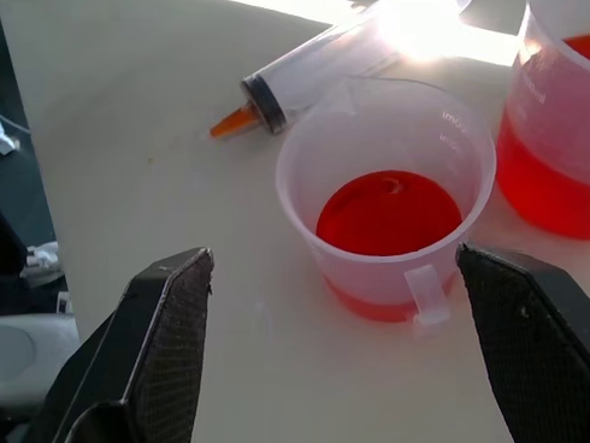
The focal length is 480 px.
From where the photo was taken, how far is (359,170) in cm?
22.3

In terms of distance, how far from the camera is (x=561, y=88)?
0.551ft

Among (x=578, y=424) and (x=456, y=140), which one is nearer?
(x=578, y=424)

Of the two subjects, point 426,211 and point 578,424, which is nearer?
point 578,424

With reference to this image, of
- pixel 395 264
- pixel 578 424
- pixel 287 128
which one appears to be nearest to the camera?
pixel 578 424

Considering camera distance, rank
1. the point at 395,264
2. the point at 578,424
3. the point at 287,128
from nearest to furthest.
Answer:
the point at 578,424, the point at 395,264, the point at 287,128

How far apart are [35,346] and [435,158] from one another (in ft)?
1.311

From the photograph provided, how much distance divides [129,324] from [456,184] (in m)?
0.172

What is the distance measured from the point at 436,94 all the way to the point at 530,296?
136mm

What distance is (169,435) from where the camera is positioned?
0.068 metres

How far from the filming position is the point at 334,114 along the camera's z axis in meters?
0.198

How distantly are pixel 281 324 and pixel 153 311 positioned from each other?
172 millimetres

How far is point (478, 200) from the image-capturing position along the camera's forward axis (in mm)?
171

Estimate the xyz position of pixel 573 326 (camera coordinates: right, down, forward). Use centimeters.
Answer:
(3.8, 1.5, 6.4)

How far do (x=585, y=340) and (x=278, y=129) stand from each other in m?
0.244

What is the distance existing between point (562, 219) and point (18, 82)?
1.293 feet

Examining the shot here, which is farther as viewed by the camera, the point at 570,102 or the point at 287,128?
the point at 287,128

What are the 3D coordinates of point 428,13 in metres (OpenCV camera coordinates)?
(0.086, -0.134, 0.305)

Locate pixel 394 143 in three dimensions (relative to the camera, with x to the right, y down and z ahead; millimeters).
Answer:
(45, -35, 213)

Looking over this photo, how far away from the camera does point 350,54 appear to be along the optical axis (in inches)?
12.04

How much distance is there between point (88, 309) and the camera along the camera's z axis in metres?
0.265

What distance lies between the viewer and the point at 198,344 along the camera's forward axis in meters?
0.086

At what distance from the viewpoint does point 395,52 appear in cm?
30.6
